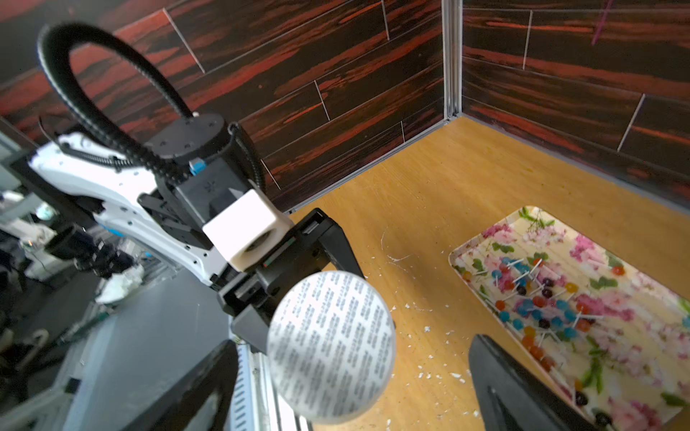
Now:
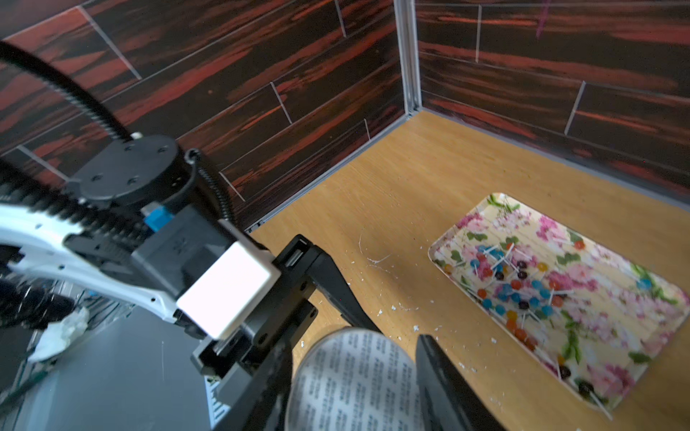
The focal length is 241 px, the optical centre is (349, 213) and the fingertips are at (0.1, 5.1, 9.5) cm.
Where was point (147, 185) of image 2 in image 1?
[198, 149]
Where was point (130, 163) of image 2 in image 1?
[188, 133]
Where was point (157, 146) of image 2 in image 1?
[209, 121]
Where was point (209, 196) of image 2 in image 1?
[243, 164]
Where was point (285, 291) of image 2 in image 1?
[298, 252]
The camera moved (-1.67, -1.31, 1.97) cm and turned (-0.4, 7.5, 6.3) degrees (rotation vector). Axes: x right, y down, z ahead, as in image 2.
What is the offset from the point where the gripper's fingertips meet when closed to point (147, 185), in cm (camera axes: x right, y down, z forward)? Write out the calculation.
Same point in image 1: (198, 149)
Lens distortion: small, but non-square pixels can throw off triangulation
Estimated depth: about 14.0 cm
Right of the camera = (x - centre x) * depth / focal length = (147 - 349) * 14.0 / 241 = -11.7 cm
Down from the camera = (y - centre y) * depth / focal length = (185 - 213) * 14.0 / 241 = -1.6 cm
Offset = (right, down, depth) - fingertips = (-11.7, -1.6, 14.0) - (0.1, 5.1, 9.5) = (-11.8, -6.7, 4.5) cm
Between the fingers? no
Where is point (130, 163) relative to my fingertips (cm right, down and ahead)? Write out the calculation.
Same point in image 1: (188, 133)
Lens distortion: small, but non-square pixels can throw off triangulation
Estimated depth: about 15.2 cm
Right of the camera: about -13.9 cm
Down from the camera: about -3.0 cm
Offset = (right, down, depth) - fingertips = (-13.9, -3.0, 15.2) - (0.1, 5.1, 9.5) = (-14.0, -8.1, 5.7) cm
Between the fingers? no
